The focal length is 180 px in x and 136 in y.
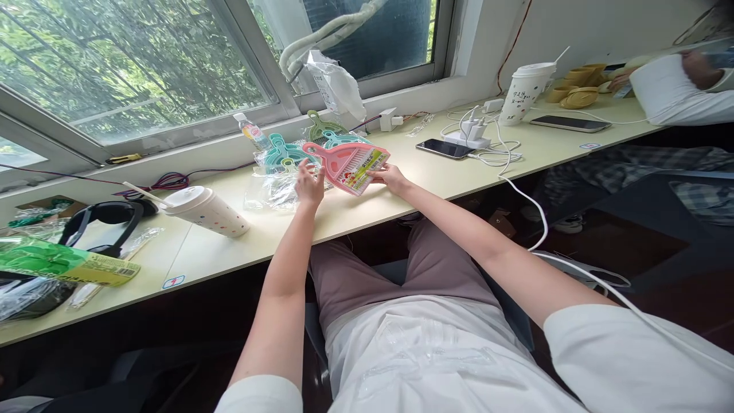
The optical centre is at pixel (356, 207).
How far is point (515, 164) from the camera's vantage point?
1.430 feet

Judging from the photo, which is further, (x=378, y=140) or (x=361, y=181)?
(x=378, y=140)

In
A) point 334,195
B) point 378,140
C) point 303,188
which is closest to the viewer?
point 303,188

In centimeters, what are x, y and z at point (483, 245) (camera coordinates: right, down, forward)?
(17.7, 7.1, 25.5)

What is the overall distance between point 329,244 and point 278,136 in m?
0.51

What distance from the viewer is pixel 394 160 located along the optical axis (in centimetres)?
73.9

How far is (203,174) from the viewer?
29.94 inches

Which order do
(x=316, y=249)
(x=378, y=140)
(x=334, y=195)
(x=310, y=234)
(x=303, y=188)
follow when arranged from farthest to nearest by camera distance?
(x=378, y=140) > (x=316, y=249) > (x=334, y=195) > (x=303, y=188) > (x=310, y=234)

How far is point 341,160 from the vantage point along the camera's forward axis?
0.45 meters

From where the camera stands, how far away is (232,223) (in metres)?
0.40

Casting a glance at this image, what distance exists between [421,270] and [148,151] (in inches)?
41.47

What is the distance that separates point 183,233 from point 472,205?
1290mm

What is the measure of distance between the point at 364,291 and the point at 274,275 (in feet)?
0.82

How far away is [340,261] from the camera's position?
539 millimetres

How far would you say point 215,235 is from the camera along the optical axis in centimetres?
44.7

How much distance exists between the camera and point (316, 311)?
463 millimetres

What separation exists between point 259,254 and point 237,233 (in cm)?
9.5

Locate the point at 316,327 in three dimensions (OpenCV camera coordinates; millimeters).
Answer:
(-95, 378, 432)

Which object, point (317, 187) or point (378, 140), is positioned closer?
point (317, 187)

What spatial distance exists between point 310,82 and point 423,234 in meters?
0.97

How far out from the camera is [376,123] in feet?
2.54

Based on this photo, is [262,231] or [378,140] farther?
[378,140]

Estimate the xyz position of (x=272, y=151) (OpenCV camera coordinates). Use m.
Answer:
(-0.272, -0.236, 0.585)
